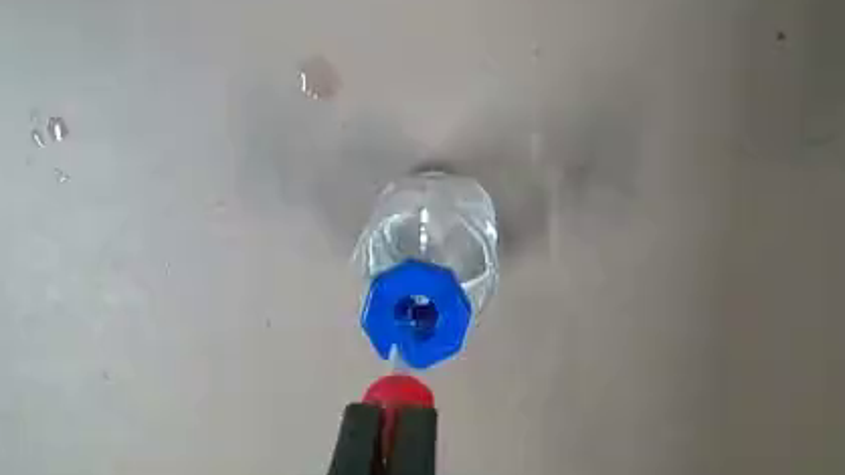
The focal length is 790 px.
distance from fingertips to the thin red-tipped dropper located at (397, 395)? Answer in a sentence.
The gap from the gripper tips to the thin red-tipped dropper located at (397, 395) is around 0.9 cm.

